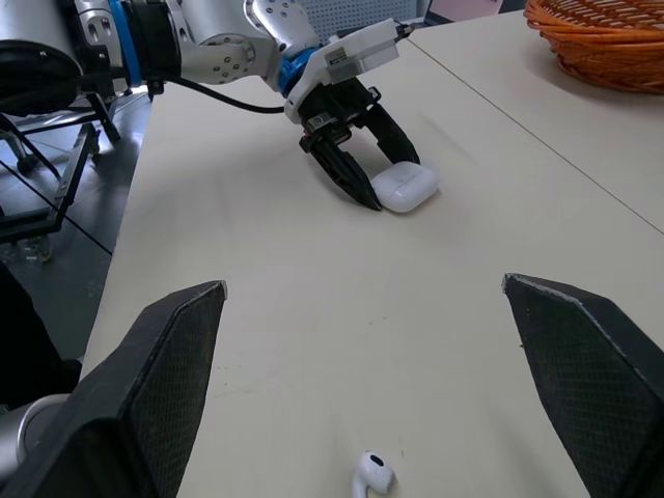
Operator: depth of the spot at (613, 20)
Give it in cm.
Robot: That's 50.7 centimeters.
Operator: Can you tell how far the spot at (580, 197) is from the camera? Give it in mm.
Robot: The spot at (580, 197) sits about 310 millimeters away.
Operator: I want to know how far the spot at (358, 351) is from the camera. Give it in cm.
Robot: 23.3 centimeters or so.
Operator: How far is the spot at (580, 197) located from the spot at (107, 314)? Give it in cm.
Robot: About 35.7 centimeters, straight-line.
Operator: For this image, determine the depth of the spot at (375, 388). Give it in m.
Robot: Close to 0.216 meters.
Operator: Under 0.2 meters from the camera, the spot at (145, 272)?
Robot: Nope.
